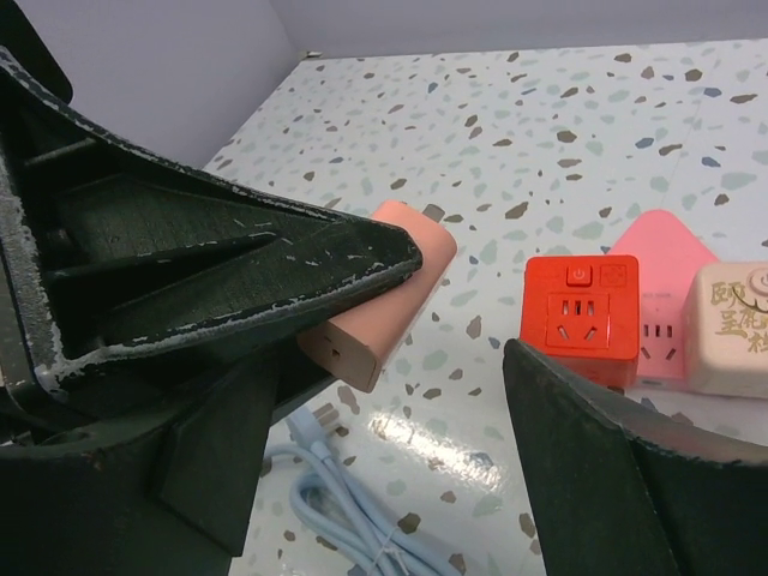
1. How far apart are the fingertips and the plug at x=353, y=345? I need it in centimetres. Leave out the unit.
3.5
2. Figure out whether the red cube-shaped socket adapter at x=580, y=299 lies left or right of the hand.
right
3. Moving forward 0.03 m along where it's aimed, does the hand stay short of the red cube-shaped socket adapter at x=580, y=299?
yes
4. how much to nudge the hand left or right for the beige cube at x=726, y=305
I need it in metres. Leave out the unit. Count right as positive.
0.161
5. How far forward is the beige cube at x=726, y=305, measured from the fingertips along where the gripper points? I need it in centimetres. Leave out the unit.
5.8
